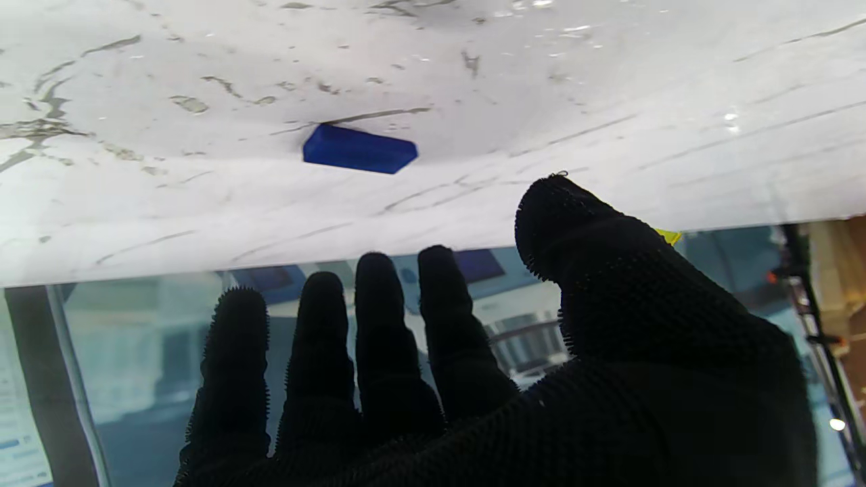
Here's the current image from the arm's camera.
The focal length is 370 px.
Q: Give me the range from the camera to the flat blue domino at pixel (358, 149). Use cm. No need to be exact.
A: Roughly 14 centimeters.
